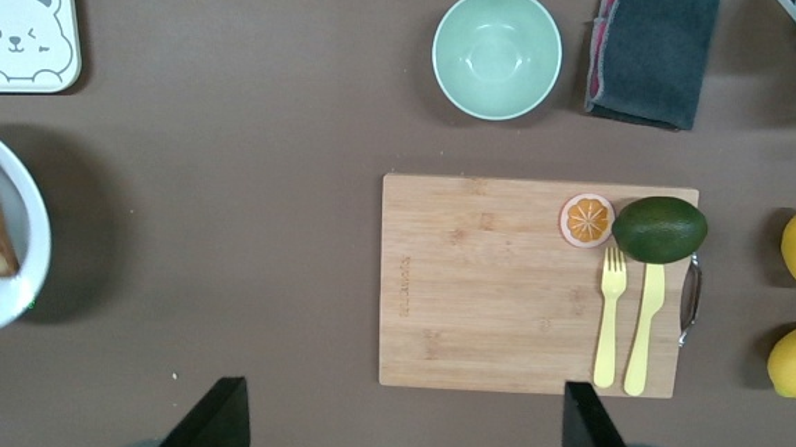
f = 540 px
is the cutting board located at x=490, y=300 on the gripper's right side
Yes
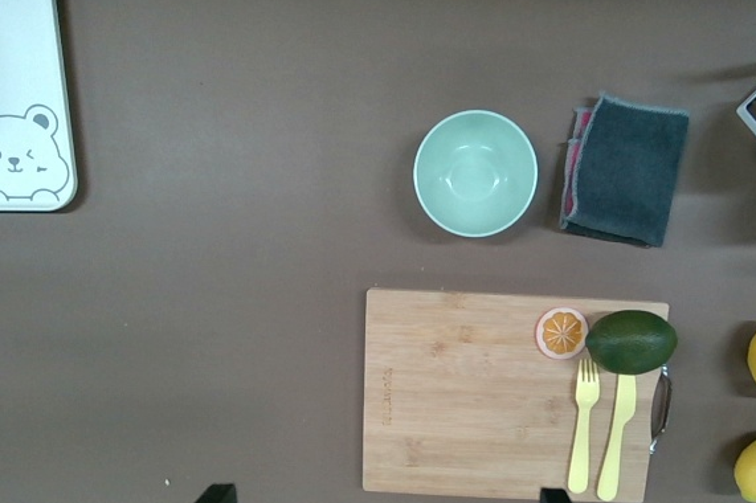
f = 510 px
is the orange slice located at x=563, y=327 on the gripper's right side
Yes
